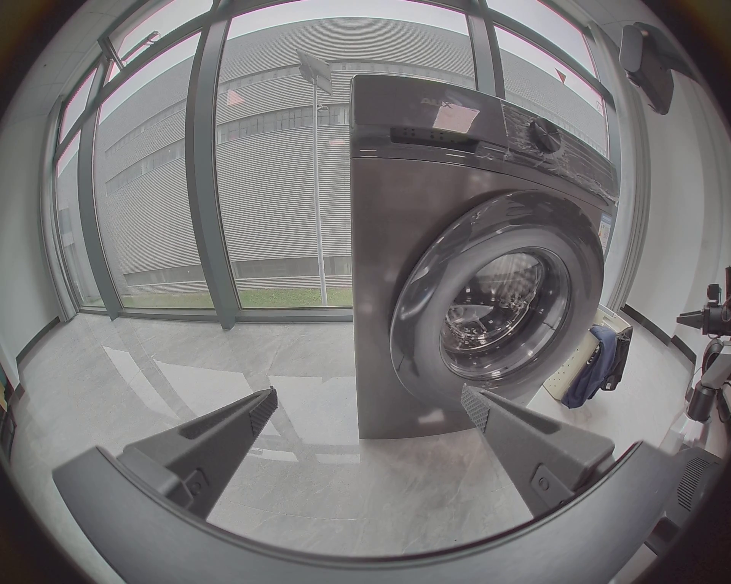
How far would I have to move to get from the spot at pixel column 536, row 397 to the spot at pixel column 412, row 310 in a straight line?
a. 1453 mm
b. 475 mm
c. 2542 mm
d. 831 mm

d. 831 mm

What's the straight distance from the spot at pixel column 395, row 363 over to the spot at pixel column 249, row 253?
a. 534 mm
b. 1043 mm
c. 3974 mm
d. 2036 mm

b. 1043 mm

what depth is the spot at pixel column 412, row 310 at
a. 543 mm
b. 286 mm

b. 286 mm

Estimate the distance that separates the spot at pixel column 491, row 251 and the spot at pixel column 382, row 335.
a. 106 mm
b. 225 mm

b. 225 mm

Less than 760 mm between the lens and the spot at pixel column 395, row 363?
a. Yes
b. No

a. Yes

